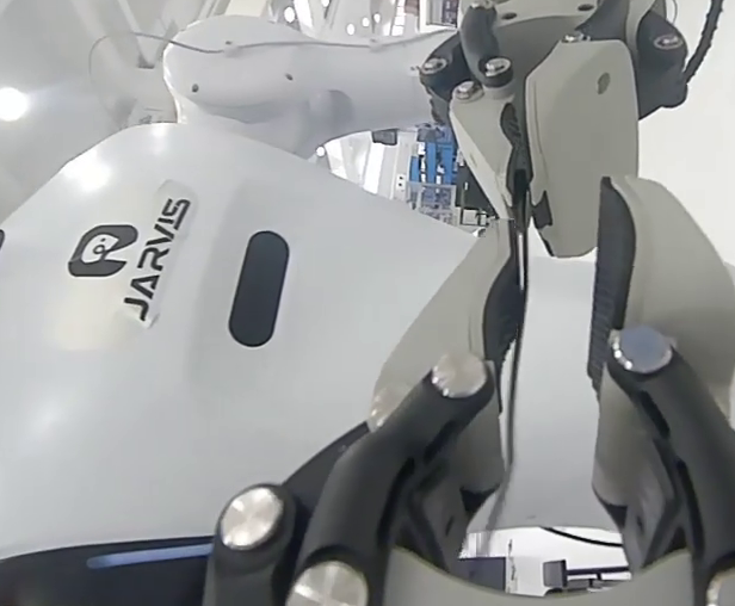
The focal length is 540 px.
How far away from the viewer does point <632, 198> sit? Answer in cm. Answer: 9.0 centimetres
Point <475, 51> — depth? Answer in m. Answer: 0.159 metres
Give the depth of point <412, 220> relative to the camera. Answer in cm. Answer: 40.3 centimetres
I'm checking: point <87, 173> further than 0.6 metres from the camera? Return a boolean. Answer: false
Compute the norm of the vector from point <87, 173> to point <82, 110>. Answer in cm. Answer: 397.4 centimetres
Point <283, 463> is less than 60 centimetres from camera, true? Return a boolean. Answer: true
